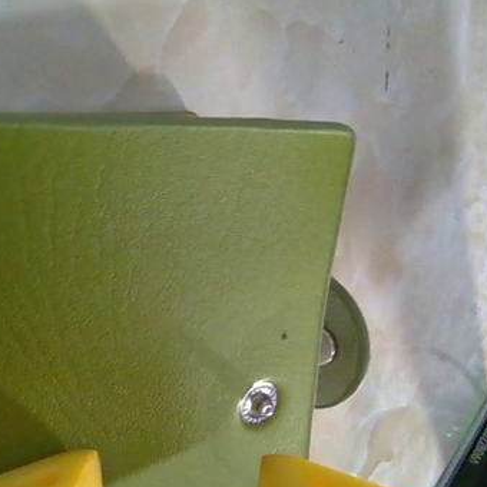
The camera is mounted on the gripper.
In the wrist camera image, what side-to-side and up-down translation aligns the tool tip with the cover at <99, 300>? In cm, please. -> 1 centimeter left and 3 centimeters up
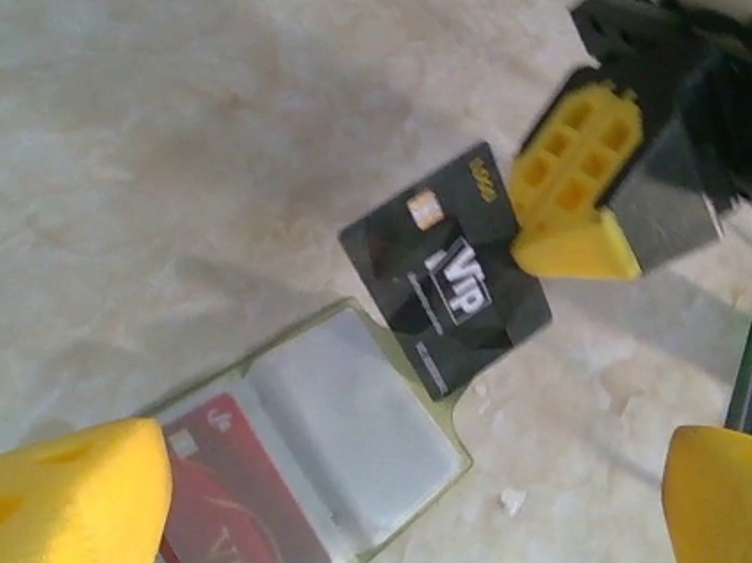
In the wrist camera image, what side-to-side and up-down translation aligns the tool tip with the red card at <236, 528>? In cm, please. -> 7 centimeters left and 17 centimeters down
